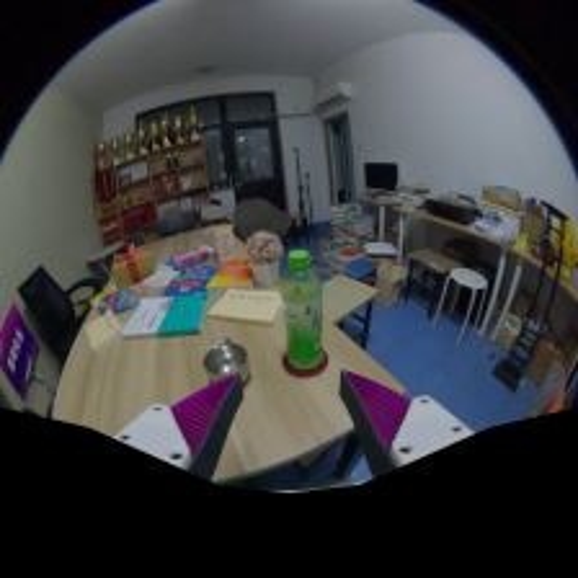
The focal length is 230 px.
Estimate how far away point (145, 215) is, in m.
2.618
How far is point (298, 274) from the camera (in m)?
0.313
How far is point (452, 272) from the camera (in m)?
1.296
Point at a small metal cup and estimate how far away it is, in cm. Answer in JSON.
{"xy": [225, 365], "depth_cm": 36.9}
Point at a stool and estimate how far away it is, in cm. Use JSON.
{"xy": [468, 277], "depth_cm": 119.8}
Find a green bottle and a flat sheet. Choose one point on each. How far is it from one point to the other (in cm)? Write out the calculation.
Green bottle: pixel (303, 308), depth ≈ 32.2 cm
Flat sheet: pixel (246, 305), depth ≈ 58.9 cm
Gap across the image ≈ 13.6 cm
Depth gap = 58.9 − 32.2 = 26.7 cm
Distance = √(gap across the image² + depth gap²) = √(13.6² + 26.7²) = 30.0 cm
